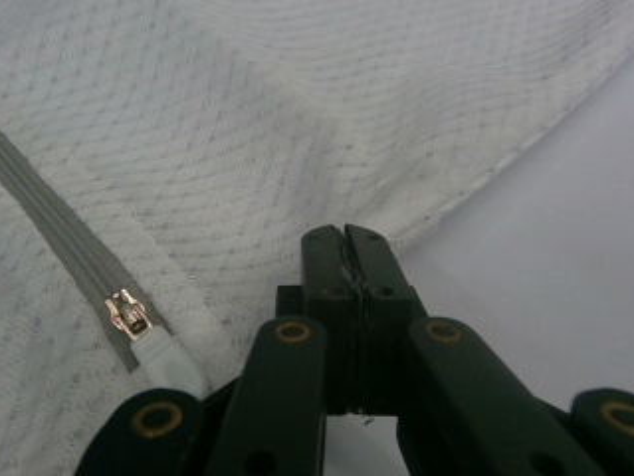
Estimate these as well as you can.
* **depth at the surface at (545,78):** 155 mm
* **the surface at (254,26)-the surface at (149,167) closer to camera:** the surface at (149,167)
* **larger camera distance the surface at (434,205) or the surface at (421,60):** the surface at (421,60)
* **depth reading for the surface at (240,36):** 156 mm
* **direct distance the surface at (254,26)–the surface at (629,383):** 166 mm
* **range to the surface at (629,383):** 117 mm
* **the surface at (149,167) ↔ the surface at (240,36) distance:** 64 mm
